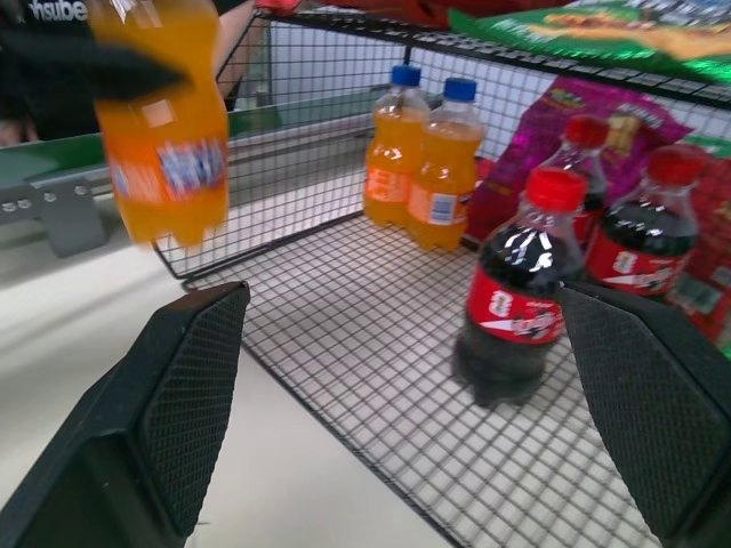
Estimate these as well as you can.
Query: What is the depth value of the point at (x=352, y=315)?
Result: 36.5 centimeters
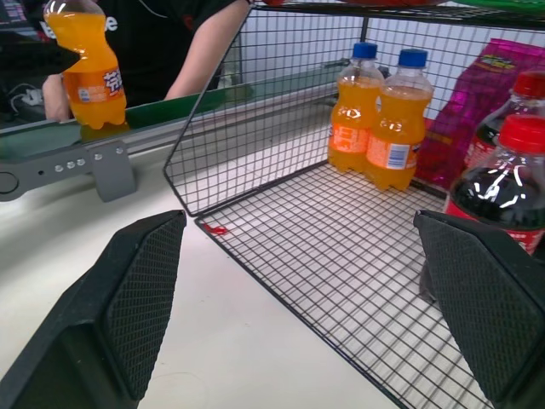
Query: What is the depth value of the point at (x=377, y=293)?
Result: 28.7 centimeters
